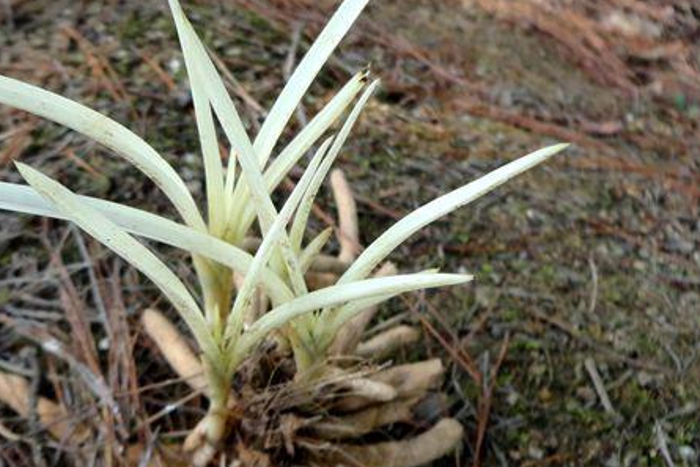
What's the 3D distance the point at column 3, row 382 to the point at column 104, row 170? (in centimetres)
About 10.4 centimetres
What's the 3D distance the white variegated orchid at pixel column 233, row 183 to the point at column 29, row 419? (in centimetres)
About 11.3 centimetres
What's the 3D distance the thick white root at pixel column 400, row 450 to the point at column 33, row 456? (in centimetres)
About 11.7 centimetres
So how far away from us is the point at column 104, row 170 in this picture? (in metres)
About 0.394 metres
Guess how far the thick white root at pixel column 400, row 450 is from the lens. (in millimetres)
About 301 millimetres
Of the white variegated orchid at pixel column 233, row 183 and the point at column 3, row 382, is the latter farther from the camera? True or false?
True
